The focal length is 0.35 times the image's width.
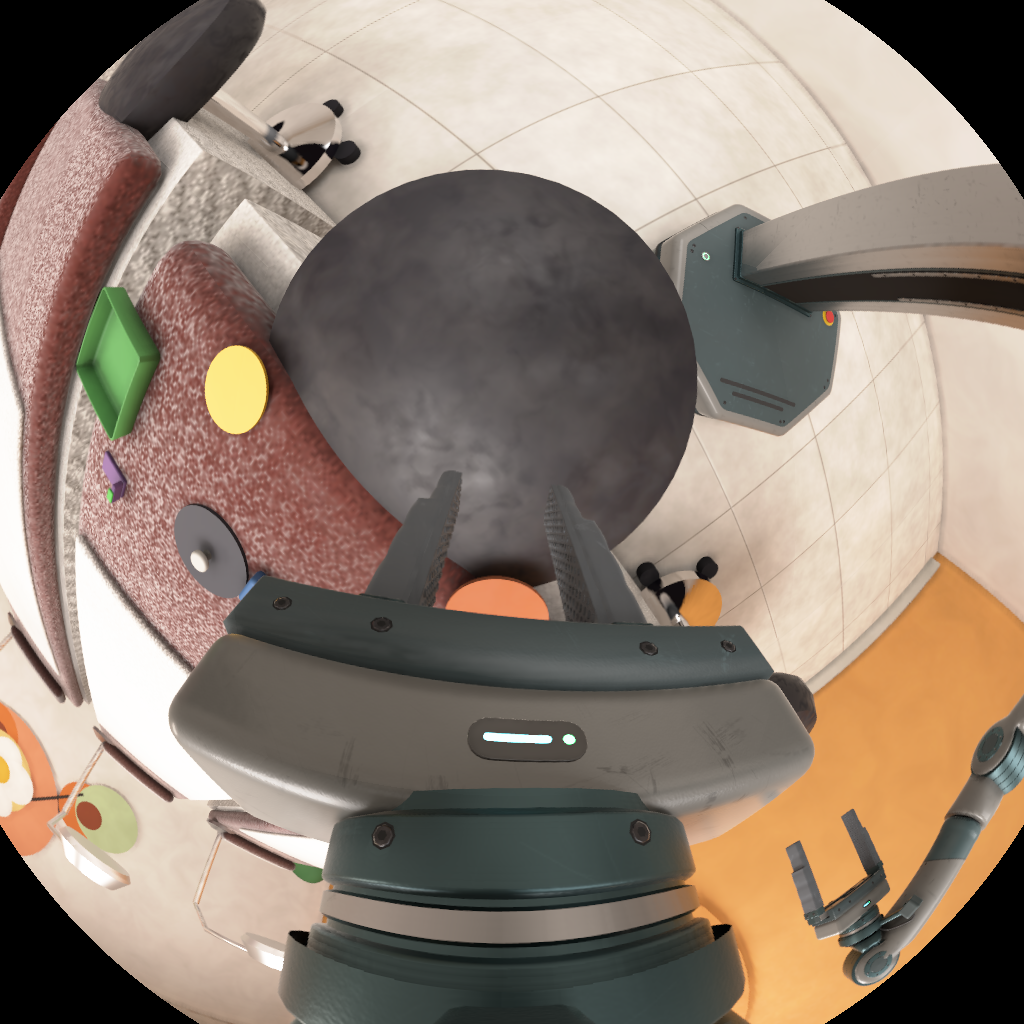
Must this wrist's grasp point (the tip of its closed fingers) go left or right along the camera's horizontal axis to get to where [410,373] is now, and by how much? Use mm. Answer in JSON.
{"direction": "left", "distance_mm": 70}

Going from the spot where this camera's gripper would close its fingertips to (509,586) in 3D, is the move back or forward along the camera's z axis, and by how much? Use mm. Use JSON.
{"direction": "forward", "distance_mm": 109}

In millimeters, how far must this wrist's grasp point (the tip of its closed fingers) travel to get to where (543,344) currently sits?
120

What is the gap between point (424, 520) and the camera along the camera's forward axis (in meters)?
0.138

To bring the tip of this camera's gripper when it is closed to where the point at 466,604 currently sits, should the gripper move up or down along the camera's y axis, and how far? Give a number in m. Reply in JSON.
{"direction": "down", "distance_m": 0.094}

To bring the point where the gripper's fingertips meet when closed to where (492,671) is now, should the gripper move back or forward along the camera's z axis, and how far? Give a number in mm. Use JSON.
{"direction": "back", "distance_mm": 145}

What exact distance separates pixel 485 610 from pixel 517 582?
0.142 ft

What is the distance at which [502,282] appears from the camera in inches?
8.79

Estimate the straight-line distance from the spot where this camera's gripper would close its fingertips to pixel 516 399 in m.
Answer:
0.089

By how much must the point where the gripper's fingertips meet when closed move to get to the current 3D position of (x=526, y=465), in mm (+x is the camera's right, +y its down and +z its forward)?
(16, -27, 70)

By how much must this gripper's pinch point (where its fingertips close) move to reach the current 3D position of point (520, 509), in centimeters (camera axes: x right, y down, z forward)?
(1.2, 0.6, 9.1)

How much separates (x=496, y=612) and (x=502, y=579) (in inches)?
1.50

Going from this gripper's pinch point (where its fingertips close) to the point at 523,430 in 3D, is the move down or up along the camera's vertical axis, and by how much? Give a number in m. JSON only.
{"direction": "up", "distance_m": 0.053}

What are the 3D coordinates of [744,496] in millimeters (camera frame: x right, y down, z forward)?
(792, -53, 1057)

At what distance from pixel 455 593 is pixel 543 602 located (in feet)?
0.265

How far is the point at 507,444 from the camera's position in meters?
0.271

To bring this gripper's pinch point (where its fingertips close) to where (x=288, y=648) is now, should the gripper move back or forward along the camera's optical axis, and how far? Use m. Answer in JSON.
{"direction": "back", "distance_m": 0.149}

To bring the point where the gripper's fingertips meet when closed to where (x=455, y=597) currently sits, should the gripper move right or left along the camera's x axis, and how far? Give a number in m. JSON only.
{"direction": "left", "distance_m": 0.047}

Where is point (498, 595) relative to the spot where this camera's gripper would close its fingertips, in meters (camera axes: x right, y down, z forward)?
(-0.008, 0.084, 0.113)

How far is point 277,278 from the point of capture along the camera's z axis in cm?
29.2
